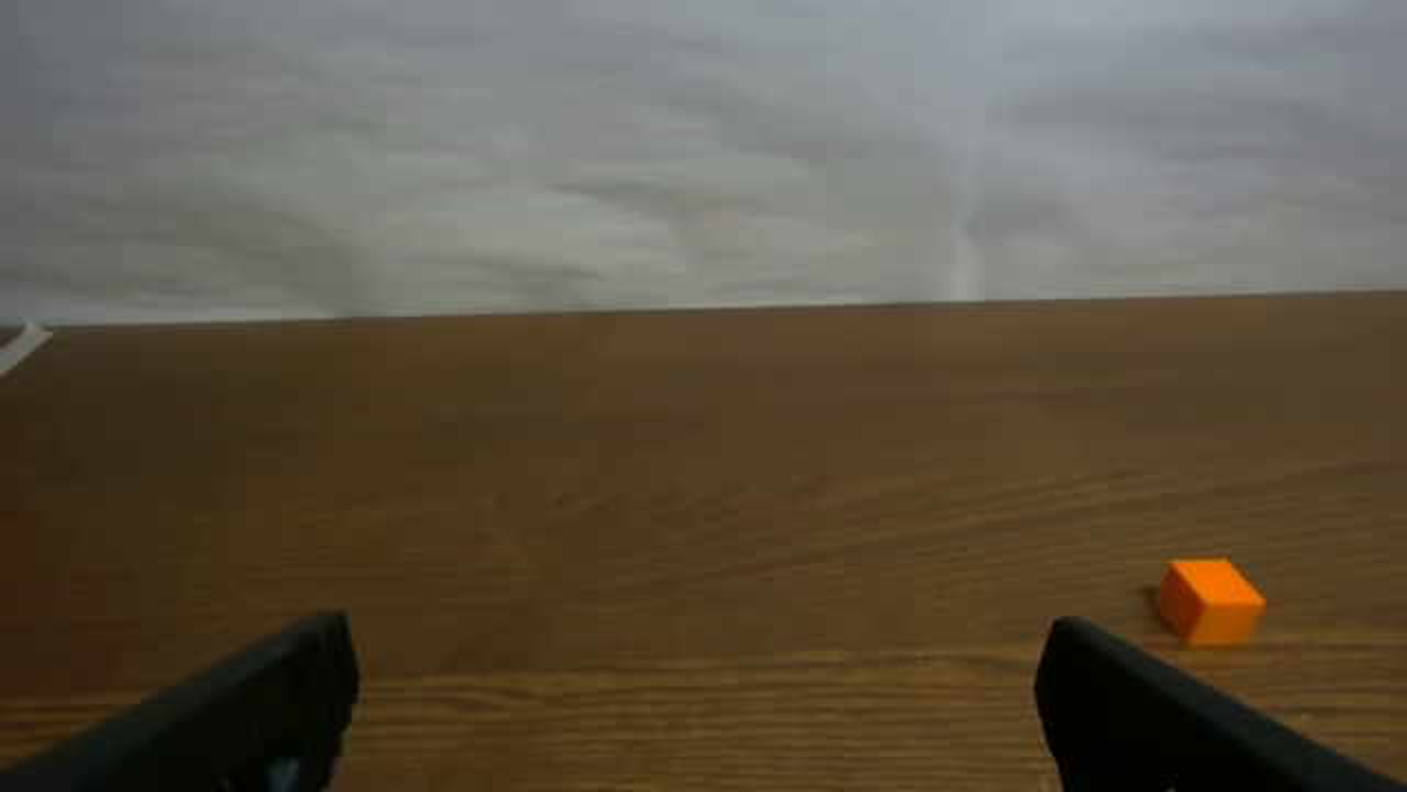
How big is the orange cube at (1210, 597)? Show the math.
True size ≈ 3.8 cm
Edge pixels: (1210, 559), (1210, 647)
Apparent size = 647 - 559 = 88 px
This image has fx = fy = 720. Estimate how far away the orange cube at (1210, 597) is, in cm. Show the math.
Depth = focal length · true size / apparent size = 720 · 3.8 / 88 = 31.1 cm
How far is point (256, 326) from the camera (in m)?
0.614
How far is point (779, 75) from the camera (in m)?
0.545
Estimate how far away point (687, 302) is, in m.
0.634
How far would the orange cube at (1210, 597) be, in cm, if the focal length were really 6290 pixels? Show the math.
Depth = focal length · true size / apparent size = 6290 · 3.8 / 88 = 271.6 cm
